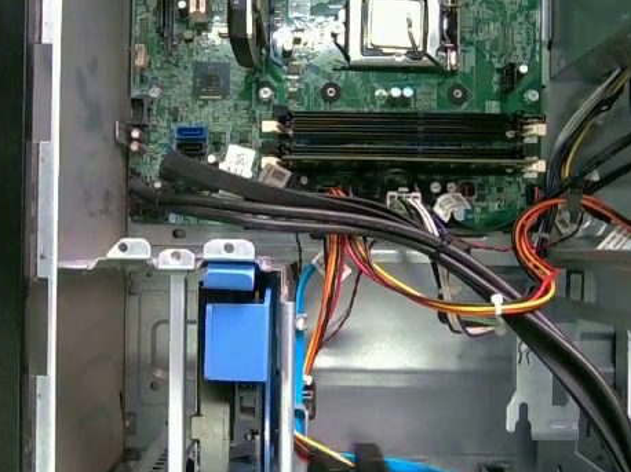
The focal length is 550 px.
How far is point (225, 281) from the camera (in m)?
0.182
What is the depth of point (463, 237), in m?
0.327
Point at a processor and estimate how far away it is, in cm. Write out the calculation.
Pixel: (401, 25)
Opposite edges: (365, 22), (426, 25)
Size in pixels = √((426 - 365)² + (25 - 22)²) = 61 px
Physical size ≈ 3.5 cm
Distance from the camera = focal length × physical size / size in pixels = 550 × 3.5 / 61 = 31.6 cm
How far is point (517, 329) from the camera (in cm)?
24.6
